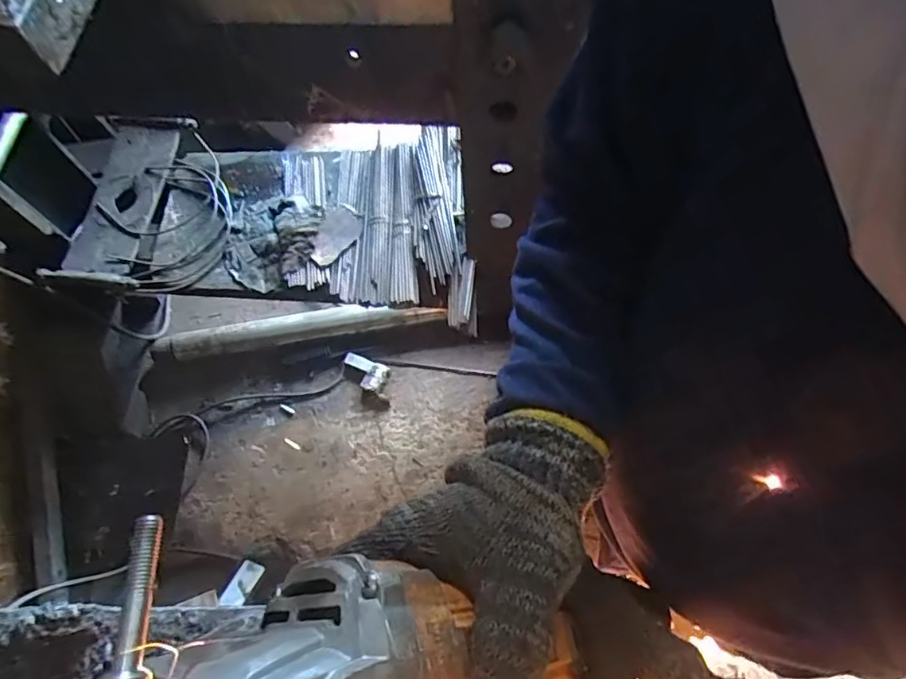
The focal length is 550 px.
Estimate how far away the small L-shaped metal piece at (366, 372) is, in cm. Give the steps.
Edges: (343, 363), (388, 381)
Real size ~ 12.2 cm
Size in the image = sqrt((388 - 343)**2 + (381 - 363)**2) = 48 px
Depth = focal length * real size / size in the image = 550 * 12.2 / 48 = 139.8 cm
